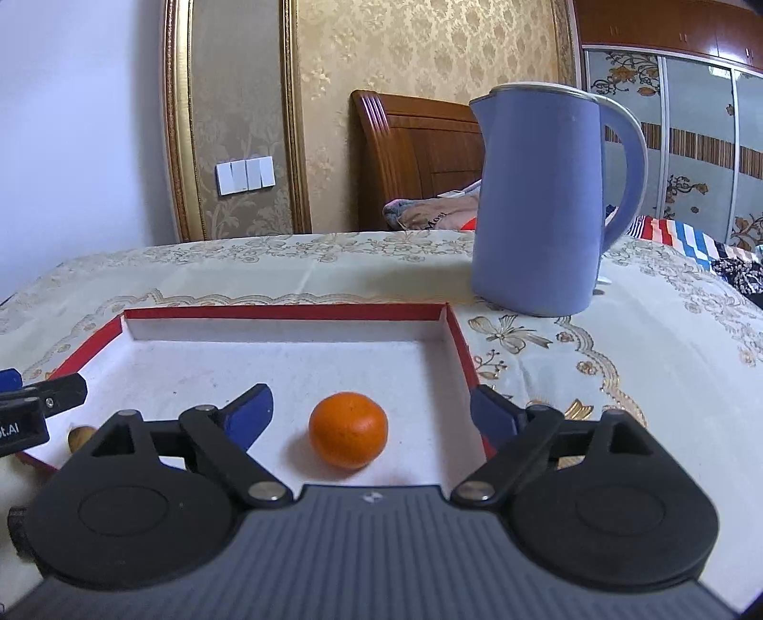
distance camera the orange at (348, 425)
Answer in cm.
17.5cm
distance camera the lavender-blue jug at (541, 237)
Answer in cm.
31.5cm
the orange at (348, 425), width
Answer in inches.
1.7in
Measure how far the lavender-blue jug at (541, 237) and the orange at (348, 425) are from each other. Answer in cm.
25.9cm
